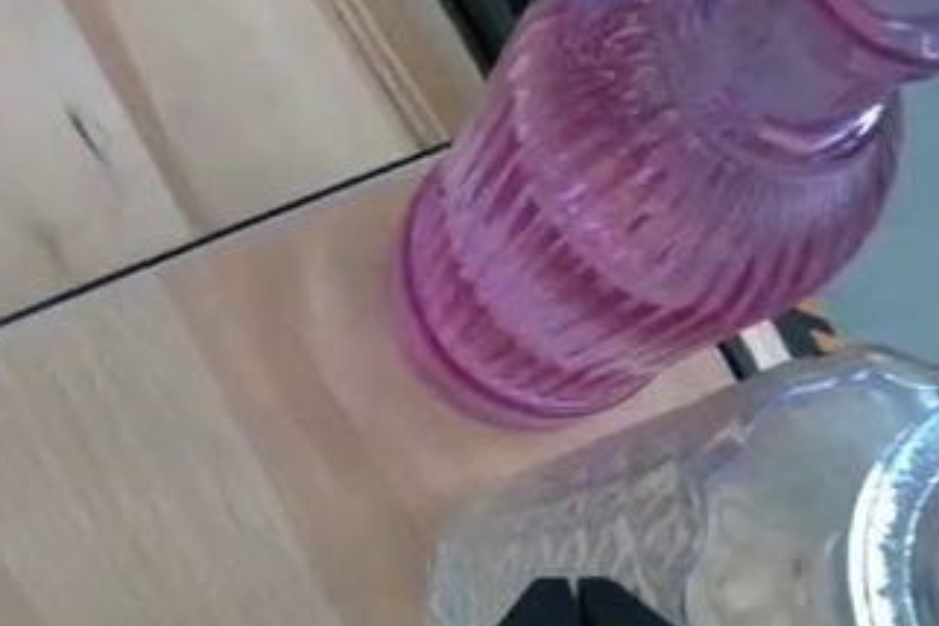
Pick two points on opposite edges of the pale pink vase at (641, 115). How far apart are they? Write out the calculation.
Actual size ≈ 5.7 cm
Edges: (513, 36), (857, 247)
Size in the image = √((857 − 513)² + (247 − 36)²) = 404 px
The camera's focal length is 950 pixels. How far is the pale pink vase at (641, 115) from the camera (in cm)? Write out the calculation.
Depth = focal length × actual size ÷ size in the image = 950 × 5.7 ÷ 404 = 13.4 cm
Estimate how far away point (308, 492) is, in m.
0.199
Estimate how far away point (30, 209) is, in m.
0.234
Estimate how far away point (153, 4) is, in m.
0.251
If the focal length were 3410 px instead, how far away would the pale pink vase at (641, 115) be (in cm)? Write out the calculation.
Depth = focal length × actual size ÷ size in the image = 3410 × 5.7 ÷ 404 = 48.1 cm
